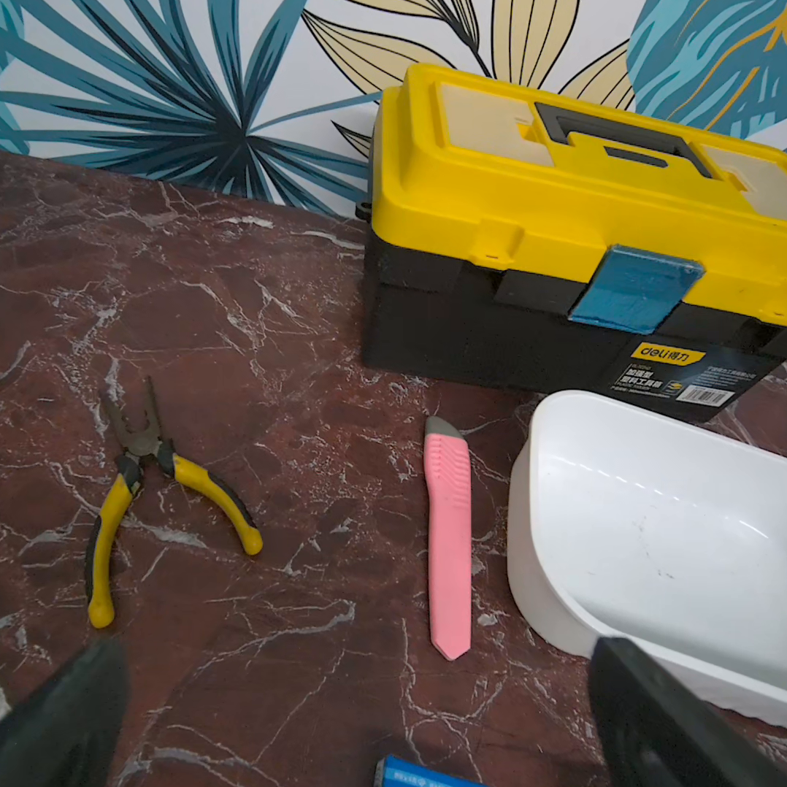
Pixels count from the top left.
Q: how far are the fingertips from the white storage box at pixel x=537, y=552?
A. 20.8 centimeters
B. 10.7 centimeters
A. 20.8 centimeters
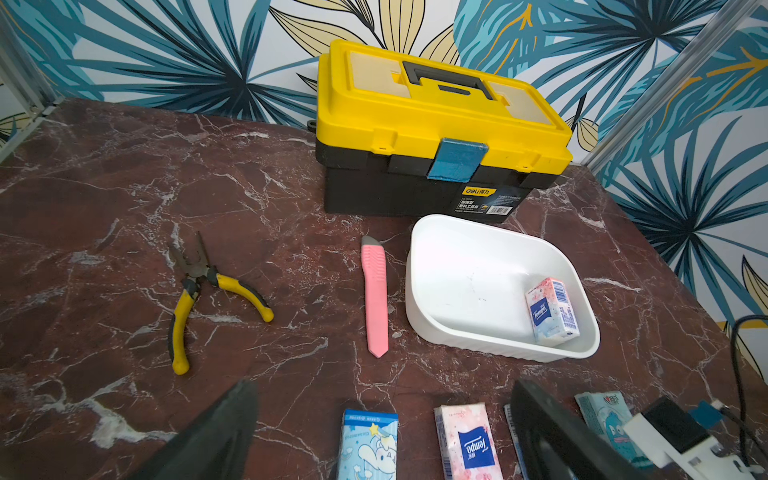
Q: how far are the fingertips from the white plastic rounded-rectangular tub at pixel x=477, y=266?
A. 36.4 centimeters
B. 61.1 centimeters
A. 36.4 centimeters
